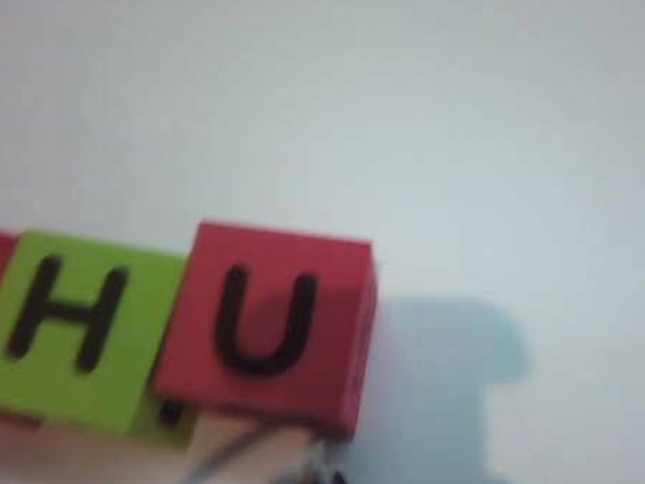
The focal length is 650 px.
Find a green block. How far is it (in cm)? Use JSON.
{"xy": [69, 337], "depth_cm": 17.1}
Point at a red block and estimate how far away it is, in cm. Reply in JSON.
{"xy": [271, 320], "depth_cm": 17.0}
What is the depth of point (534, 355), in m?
0.217
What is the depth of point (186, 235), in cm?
23.7
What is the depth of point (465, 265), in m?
0.230
